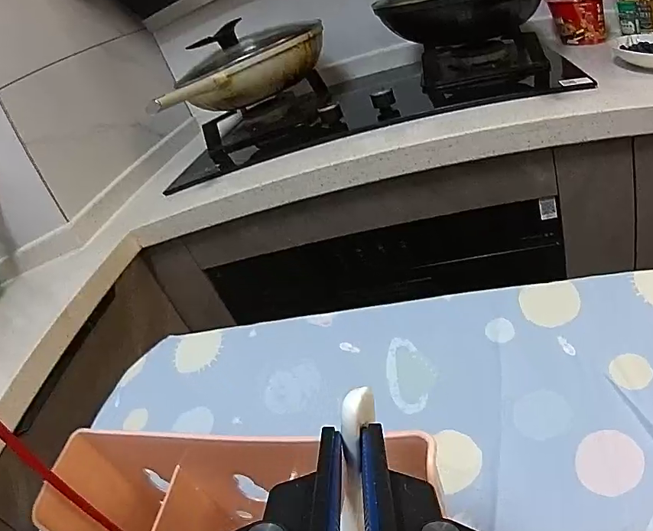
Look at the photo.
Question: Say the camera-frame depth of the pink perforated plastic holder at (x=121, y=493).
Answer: 22.1 cm.

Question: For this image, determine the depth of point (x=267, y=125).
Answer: 91.4 cm.

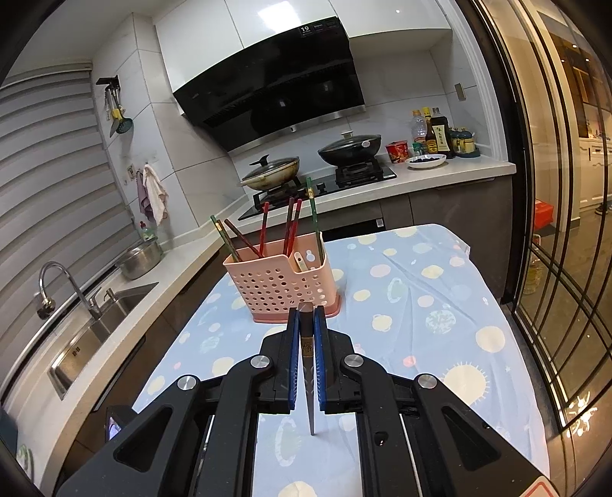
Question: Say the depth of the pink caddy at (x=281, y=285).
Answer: 41.3 cm.

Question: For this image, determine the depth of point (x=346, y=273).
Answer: 53.5 cm.

